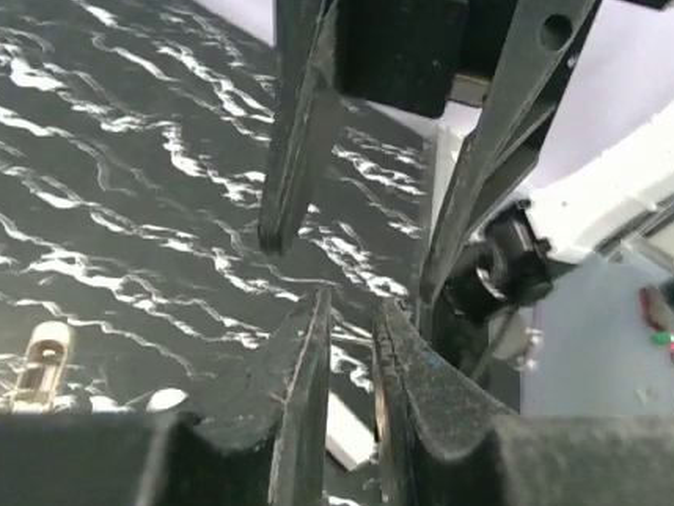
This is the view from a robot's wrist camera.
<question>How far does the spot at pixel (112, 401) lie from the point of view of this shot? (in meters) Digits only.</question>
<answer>0.432</answer>
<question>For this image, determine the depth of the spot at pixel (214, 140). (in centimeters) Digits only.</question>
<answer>61.8</answer>
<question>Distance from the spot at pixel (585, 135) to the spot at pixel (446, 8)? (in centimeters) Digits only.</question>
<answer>72.7</answer>
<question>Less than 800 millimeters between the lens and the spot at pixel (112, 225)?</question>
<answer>Yes</answer>
